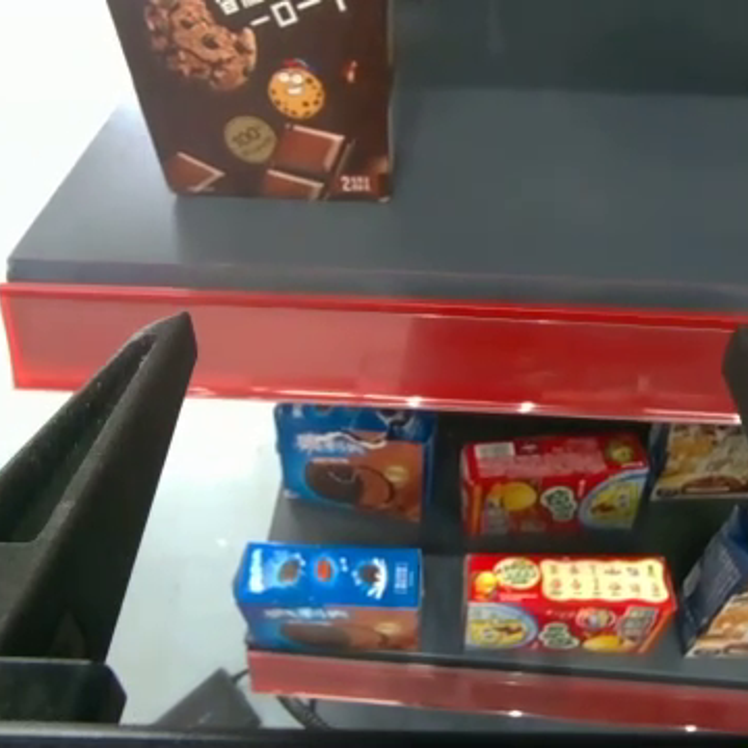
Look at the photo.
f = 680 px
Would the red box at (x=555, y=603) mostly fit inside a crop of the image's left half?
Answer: no
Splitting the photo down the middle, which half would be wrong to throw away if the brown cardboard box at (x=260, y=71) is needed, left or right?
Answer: left
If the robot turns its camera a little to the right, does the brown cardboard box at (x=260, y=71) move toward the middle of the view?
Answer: no
